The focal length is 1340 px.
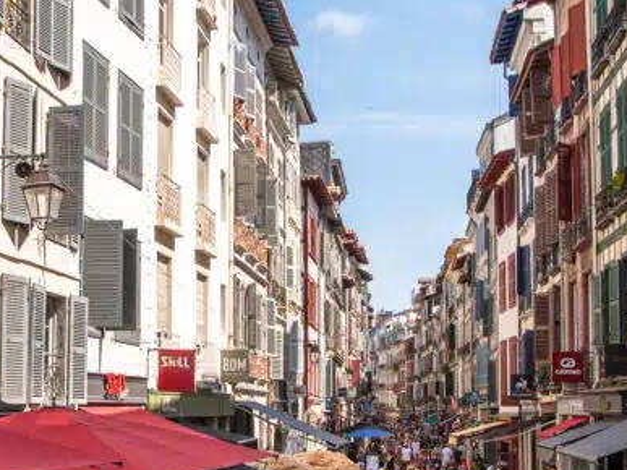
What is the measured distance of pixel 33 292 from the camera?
56.8 ft

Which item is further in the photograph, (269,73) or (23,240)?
(269,73)

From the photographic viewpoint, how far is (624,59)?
25.6 meters

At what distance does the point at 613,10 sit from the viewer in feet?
86.4

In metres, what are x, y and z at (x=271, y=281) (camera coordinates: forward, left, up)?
(41.34, 1.31, -1.42)

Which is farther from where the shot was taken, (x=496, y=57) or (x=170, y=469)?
(x=496, y=57)

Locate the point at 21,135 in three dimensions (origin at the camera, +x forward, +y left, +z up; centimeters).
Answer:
(1684, 371, 128)

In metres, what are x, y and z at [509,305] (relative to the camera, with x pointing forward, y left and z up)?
(45.66, -6.44, -2.37)

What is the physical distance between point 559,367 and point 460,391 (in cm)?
4132

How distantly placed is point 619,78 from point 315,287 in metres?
33.3

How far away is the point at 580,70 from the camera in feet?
101

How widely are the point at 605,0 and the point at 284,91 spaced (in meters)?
21.3

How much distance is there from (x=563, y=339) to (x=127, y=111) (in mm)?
14613

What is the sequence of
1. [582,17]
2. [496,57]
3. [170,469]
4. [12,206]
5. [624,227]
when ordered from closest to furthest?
[170,469] → [12,206] → [624,227] → [582,17] → [496,57]

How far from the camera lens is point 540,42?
3770 cm

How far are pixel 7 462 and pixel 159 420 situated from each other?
6.26m

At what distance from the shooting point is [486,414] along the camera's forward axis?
1998 inches

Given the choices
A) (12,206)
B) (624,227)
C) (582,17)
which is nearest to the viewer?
(12,206)

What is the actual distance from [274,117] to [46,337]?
27.0 m

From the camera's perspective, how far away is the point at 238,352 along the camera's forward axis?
31.4 m

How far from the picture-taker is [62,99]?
18.9 meters

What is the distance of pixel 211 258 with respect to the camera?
30.8 m
